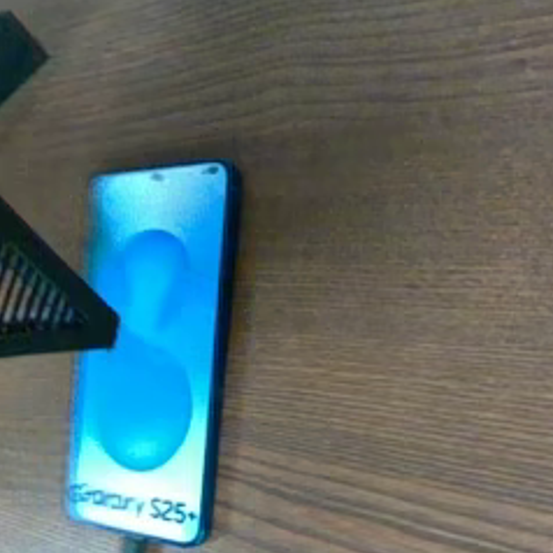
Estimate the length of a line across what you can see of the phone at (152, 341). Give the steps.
Physical size ≈ 15.7 cm
Edge pixels: (137, 534), (167, 168)
Apparent size = √((167 − 137)² + (534 − 168)²) = 367 px
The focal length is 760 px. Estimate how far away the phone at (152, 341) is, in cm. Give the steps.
Distance = focal length × physical size ÷ apparent size = 760 × 15.7 ÷ 367 = 32.5 cm
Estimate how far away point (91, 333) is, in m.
0.309
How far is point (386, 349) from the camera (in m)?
0.267
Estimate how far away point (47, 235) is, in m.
0.382
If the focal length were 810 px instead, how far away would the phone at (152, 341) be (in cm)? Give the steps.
Distance = focal length × physical size ÷ apparent size = 810 × 15.7 ÷ 367 = 34.7 cm
